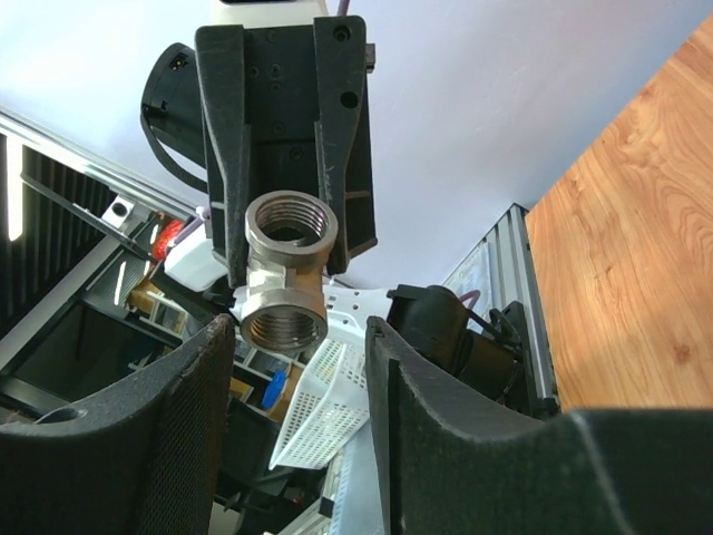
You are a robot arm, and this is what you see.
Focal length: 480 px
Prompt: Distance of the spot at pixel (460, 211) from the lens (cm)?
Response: 75.8 centimeters

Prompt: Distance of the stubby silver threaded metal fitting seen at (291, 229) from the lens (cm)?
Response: 14.5 centimeters

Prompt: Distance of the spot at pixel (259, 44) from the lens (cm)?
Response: 21.0 centimeters

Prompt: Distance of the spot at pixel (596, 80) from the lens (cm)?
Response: 60.6 centimeters

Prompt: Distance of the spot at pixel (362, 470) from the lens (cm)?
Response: 78.4 centimeters

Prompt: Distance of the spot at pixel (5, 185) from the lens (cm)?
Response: 301.2 centimeters

